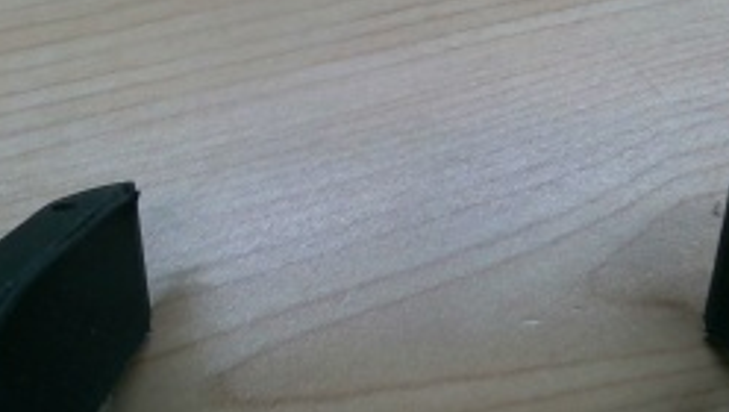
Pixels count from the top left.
**Question:** For this photo, is the spot at pixel <592, 178> or the spot at pixel <24, 257> closer to the camera?
A: the spot at pixel <24, 257>
B: the spot at pixel <592, 178>
**Answer:** A

**Question:** Camera-wise, the spot at pixel <686, 25> or the spot at pixel <465, 316>, which is closer?
A: the spot at pixel <686, 25>
B: the spot at pixel <465, 316>
**Answer:** B

**Question:** What is the distance between the camera and the spot at pixel <324, 210>?
A: 10.8cm
B: 20.3cm
C: 5.8cm
D: 3.1cm
**Answer:** A

**Question:** Distance of the spot at pixel <686, 231> from the lens?
A: 19.8cm
B: 36.7cm
C: 5.8cm
D: 10.7cm
**Answer:** D

**Question:** Determine the distance from the spot at pixel <24, 257> to the spot at pixel <465, 316>.
A: 9.5cm
B: 6.3cm
**Answer:** B

**Question:** In three-dimensional space, how far apart are the spot at pixel <445, 116> and the spot at pixel <686, 25>?
A: 2.5cm
B: 5.4cm
**Answer:** B

